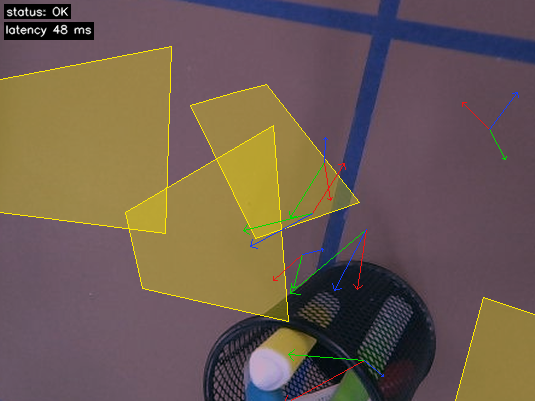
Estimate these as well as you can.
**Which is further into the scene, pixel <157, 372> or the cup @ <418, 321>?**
Pixel <157, 372> is deeper.

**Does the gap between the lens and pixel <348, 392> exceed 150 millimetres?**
Yes.

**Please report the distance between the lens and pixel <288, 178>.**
About 331 millimetres from the camera.

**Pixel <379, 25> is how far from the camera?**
Around 289 millimetres.

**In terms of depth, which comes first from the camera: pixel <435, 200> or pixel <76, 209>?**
Pixel <435, 200>, by the look of it.

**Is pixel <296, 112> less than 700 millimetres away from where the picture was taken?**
Yes.

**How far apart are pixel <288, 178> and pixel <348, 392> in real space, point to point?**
About 128 millimetres.

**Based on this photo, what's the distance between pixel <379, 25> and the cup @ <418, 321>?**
That's roughly 154 millimetres.

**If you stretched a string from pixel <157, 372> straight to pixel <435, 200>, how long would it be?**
Roughly 244 millimetres in a straight line.

